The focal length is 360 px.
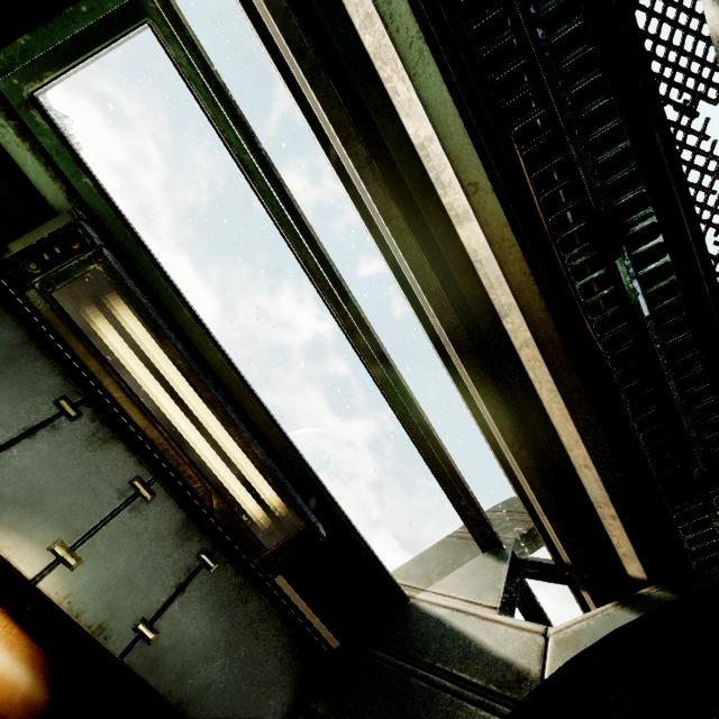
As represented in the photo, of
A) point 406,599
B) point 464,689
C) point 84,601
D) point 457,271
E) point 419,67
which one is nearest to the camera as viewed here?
point 419,67

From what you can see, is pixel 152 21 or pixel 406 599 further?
pixel 406 599

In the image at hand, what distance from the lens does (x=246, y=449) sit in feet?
6.19

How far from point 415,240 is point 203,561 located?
6.51 feet

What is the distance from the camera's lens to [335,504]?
2.14 meters

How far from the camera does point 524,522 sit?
2.40 m

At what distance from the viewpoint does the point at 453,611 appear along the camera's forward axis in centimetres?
215

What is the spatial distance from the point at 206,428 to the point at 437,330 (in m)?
1.31

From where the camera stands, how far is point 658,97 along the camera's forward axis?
45.9 inches

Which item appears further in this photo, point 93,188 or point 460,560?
point 460,560

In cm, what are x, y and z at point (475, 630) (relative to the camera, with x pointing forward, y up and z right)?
(199, -150, 64)

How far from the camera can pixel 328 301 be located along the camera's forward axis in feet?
6.20

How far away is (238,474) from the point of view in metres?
2.00

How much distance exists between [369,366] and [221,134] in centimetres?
133

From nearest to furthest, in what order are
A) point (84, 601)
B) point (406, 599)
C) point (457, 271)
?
point (457, 271) → point (84, 601) → point (406, 599)

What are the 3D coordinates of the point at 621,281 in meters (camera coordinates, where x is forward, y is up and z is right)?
(1.36, 0.29, 0.99)

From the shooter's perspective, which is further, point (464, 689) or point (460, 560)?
point (460, 560)

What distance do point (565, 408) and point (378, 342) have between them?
0.93 meters

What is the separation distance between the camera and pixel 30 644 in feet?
4.99

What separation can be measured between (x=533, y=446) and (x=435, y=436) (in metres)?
0.52

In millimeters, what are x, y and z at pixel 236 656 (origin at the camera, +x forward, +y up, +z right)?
(1965, -1624, -672)

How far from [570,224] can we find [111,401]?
87.1 inches

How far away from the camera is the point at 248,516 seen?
205cm
